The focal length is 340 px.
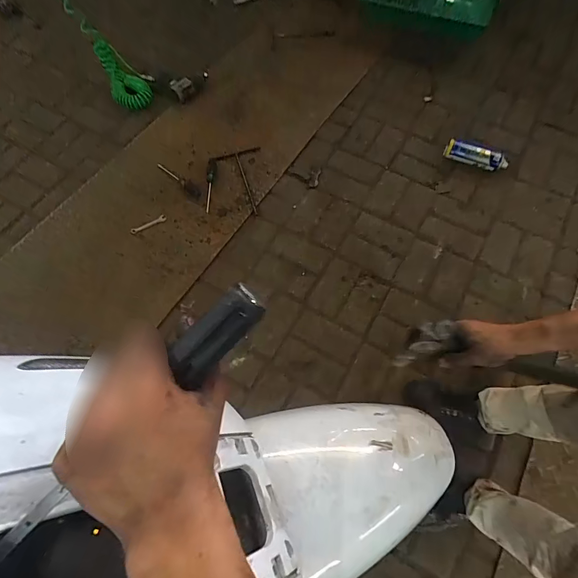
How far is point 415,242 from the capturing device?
119.7 cm

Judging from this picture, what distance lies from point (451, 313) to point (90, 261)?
47.79 inches

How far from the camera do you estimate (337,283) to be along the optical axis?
112.5 centimetres

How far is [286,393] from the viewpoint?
99.0cm

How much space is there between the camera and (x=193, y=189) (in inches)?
50.87

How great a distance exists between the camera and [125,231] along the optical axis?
1.192 m

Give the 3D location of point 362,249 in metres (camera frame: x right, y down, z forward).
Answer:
(0.252, -0.135, 1.177)

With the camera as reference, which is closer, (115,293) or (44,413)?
(44,413)

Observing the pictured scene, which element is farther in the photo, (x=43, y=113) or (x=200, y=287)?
(x=43, y=113)

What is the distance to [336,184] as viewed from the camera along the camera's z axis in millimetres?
1247

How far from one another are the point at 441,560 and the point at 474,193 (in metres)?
1.085

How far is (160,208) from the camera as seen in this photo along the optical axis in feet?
4.063

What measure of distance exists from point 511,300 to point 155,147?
1381 millimetres

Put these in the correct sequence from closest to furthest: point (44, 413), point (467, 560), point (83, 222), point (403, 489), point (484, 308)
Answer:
point (44, 413), point (403, 489), point (467, 560), point (484, 308), point (83, 222)

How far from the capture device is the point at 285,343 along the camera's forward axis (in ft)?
3.424

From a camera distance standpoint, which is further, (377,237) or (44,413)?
(377,237)

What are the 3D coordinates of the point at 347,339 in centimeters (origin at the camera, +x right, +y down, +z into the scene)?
(18.0, 15.5, 106.2)

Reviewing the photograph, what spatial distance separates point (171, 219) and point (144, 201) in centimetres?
11.6

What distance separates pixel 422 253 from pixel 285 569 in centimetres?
104.8

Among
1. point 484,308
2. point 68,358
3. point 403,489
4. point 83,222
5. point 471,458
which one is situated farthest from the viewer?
point 83,222

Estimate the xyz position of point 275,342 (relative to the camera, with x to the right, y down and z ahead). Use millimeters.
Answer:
(-40, 162, 1045)

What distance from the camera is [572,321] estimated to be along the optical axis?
0.405 m

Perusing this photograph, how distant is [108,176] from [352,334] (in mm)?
1082
